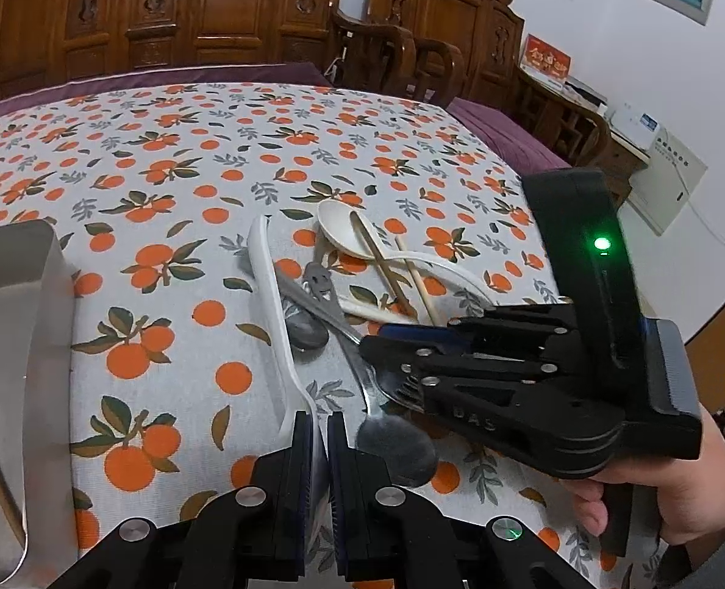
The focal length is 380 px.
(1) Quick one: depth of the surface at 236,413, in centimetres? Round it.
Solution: 18 centimetres from the camera.
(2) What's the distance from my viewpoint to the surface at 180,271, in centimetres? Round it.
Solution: 24 centimetres from the camera.
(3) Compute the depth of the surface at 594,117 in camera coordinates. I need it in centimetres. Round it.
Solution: It's about 100 centimetres away.
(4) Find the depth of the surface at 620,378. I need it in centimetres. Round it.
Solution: Around 11 centimetres.
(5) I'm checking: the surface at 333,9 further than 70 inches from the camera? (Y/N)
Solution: N
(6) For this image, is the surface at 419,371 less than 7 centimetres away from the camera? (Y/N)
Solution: N
